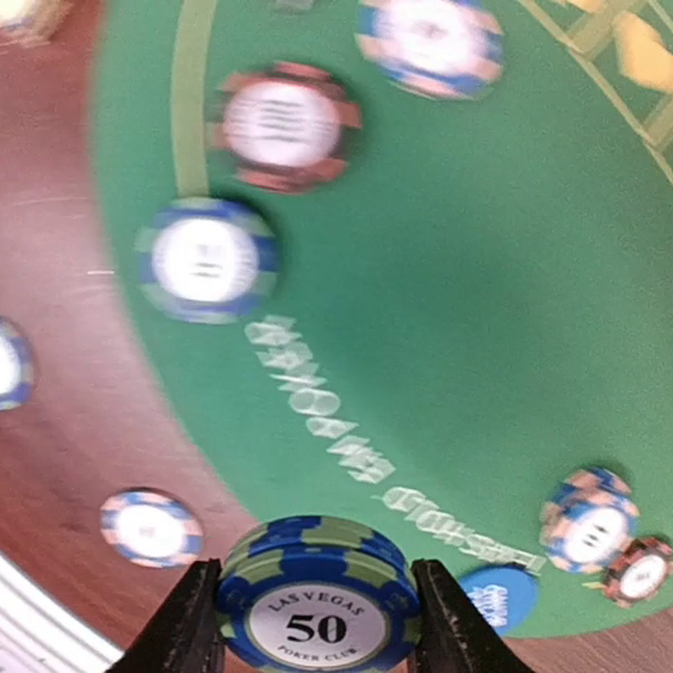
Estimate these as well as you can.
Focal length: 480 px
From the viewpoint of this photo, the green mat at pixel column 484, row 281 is 15.4cm away.
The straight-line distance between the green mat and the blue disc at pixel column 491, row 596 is 13.9cm.
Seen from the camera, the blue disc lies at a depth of 17.9cm.
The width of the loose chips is 4.5cm.
